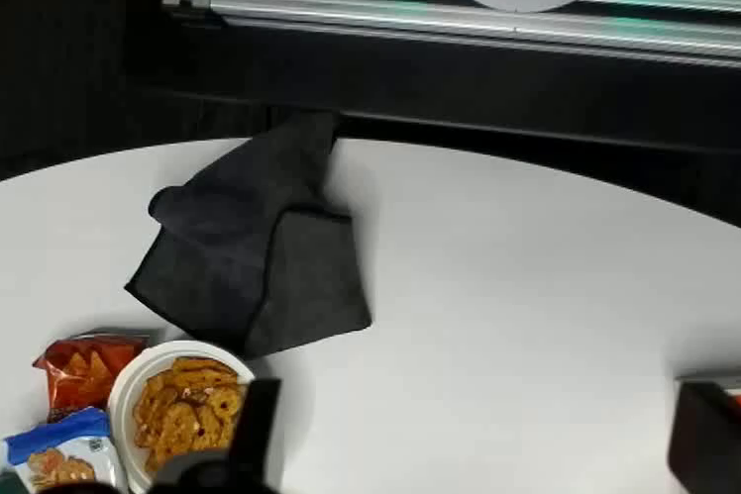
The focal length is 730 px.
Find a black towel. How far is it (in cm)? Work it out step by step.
Location: (246, 274)
Edges: (222, 156), (258, 356)
Span in pixels = √((258 − 222)² + (356 − 156)²) = 203 px
True span ≈ 17.7 cm
Distance = focal length × true span / span in pixels = 730 × 17.7 / 203 = 63.7 cm
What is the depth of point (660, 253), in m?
0.583
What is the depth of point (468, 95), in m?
0.518
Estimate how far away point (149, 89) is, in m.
0.569
